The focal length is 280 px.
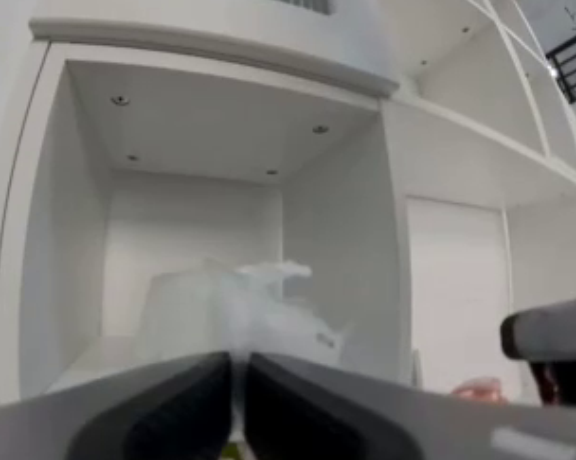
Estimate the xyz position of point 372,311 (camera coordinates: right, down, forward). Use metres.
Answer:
(0.074, 0.070, 0.246)

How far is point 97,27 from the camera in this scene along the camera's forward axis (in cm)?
13.8

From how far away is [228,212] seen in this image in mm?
421

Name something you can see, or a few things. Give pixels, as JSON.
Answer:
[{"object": "pack", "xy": [232, 303]}]

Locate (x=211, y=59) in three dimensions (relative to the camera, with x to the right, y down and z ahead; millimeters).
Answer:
(-52, -125, 182)

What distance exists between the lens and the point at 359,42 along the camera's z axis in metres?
0.225

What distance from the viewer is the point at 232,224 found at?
0.421 m

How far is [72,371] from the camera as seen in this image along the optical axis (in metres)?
0.183

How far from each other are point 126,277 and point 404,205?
0.346 m

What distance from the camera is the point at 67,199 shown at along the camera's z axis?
0.182 metres

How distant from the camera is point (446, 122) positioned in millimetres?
293

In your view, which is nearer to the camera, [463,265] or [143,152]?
[143,152]

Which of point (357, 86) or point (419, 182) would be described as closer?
point (357, 86)

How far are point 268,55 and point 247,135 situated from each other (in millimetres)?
97

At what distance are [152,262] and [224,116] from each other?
0.235m

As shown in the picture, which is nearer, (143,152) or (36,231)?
(36,231)

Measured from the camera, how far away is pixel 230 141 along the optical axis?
29.0 cm

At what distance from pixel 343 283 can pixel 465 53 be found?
2.010 feet
